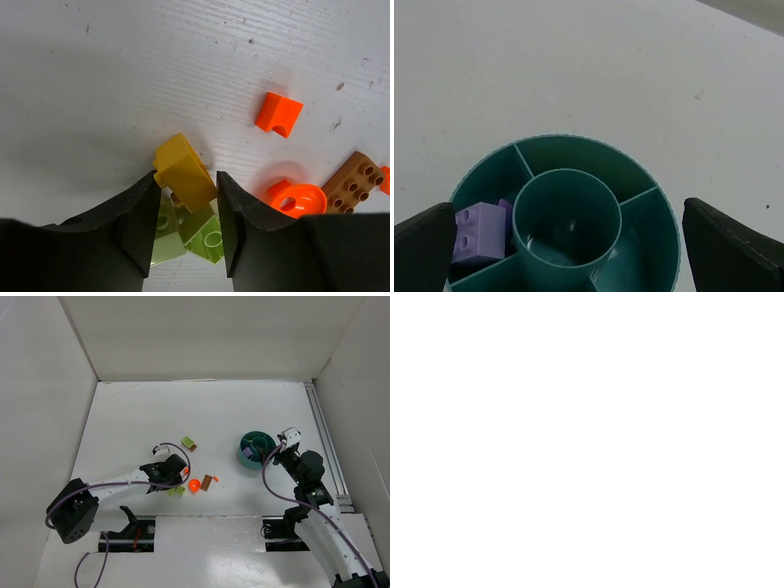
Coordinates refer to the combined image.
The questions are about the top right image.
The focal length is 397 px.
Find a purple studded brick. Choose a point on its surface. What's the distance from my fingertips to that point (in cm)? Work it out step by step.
Where the fingertips would meet: pixel (569, 208), depth ≈ 14.9 cm
Purple studded brick: pixel (481, 234), depth ≈ 22.5 cm
Ahead = object depth - fingertip depth = 22.5 - 14.9 = 7.6 cm
Right of the fingertips ≈ -5.3 cm
Down from the fingertips ≈ 2.5 cm
Total distance = √(ahead² + right² + down²) = √(7.6² + (-5.3)² + 2.5²) = 9.6 cm
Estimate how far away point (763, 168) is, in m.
0.413
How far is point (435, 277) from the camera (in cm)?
12.7
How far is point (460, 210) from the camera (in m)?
0.260
